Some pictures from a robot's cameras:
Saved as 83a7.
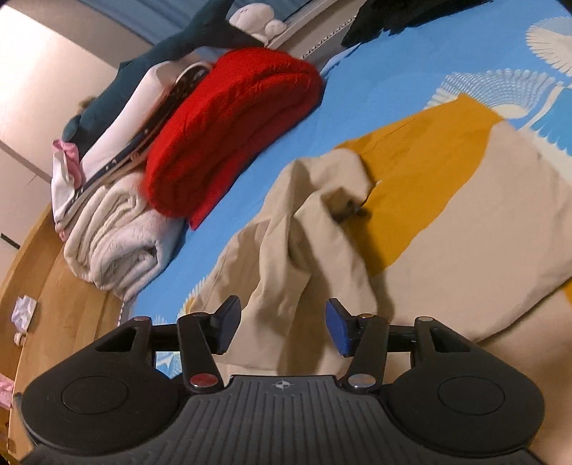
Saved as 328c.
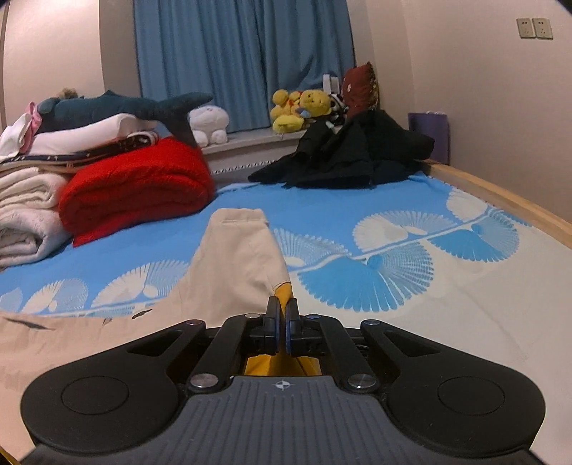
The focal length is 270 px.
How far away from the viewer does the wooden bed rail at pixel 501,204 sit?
About 58.6 cm from the camera.
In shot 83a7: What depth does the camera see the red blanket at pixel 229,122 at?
The camera is 59.0 cm from the red blanket at pixel 229,122.
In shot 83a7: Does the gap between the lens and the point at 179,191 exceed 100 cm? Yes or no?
no
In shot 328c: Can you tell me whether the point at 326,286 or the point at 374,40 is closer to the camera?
The point at 326,286.
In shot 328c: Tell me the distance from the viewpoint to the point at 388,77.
Looks like 125.0 cm.
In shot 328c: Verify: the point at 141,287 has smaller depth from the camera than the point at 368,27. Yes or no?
yes
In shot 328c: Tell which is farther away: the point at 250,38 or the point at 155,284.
I think the point at 250,38.
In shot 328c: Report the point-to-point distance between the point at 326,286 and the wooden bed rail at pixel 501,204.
Estimated: 60.0 cm.
